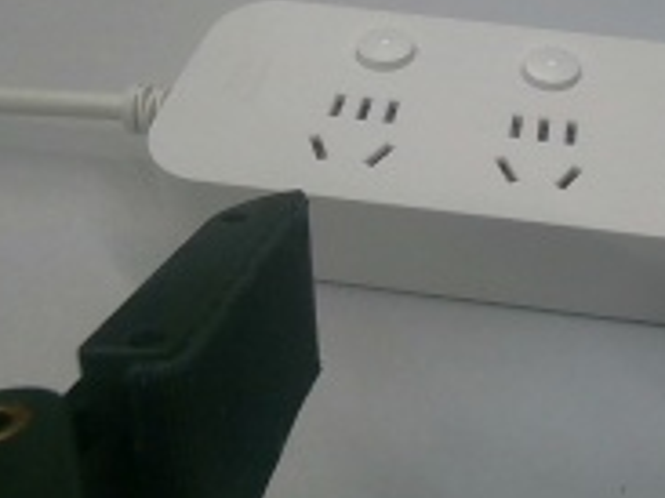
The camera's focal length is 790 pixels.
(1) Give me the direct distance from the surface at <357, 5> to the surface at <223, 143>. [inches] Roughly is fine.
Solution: 4 in.
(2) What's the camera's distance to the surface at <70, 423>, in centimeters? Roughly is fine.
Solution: 7 cm.
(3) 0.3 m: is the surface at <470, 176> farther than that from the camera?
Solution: No.
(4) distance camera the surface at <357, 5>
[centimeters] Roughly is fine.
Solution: 26 cm.
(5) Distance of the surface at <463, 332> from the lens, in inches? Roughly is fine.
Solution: 7 in.
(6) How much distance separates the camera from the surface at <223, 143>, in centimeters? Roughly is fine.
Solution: 18 cm.
